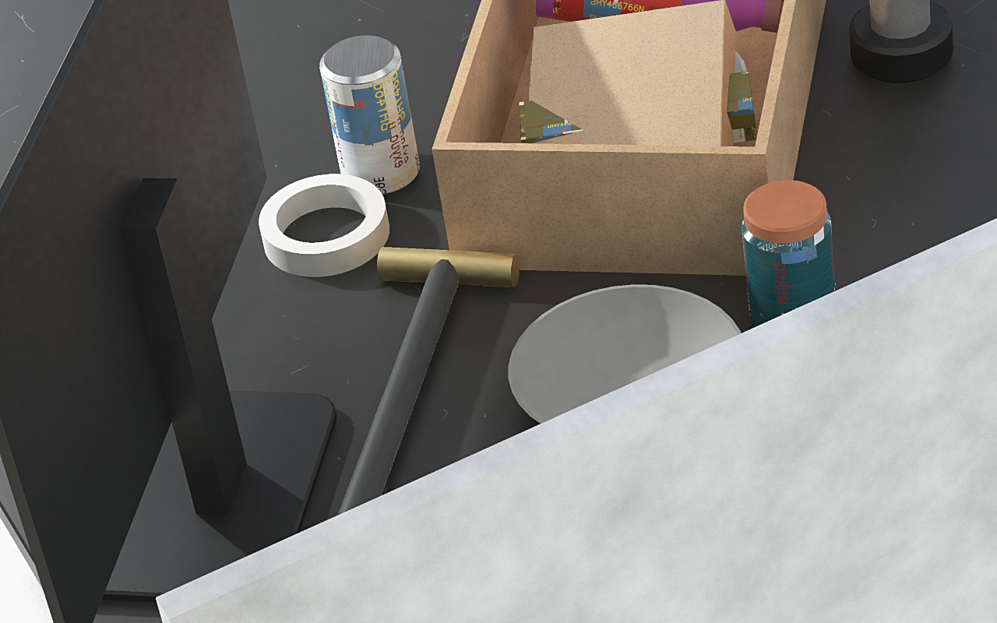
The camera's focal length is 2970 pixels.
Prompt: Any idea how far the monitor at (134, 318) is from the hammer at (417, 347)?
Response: 30 cm

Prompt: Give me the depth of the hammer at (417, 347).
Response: 227 cm

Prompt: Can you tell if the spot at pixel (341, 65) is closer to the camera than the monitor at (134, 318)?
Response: No

